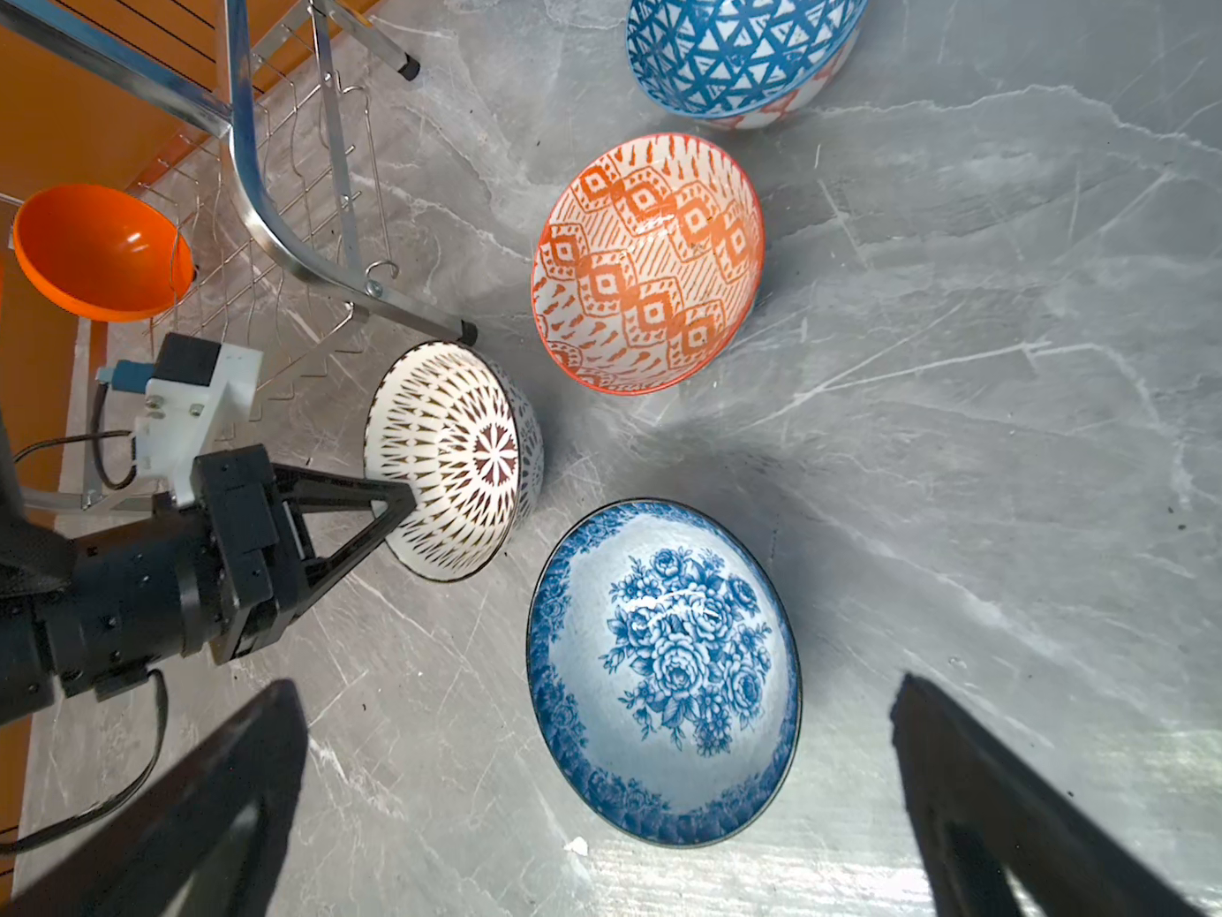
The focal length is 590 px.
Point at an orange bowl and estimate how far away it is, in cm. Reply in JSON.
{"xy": [96, 241], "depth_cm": 48.2}
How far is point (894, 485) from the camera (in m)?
0.253
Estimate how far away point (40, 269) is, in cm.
43.0
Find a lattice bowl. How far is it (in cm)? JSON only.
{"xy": [449, 428], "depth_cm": 34.4}
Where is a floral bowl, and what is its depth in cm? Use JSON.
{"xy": [660, 639], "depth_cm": 28.4}
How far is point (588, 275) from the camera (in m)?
0.322
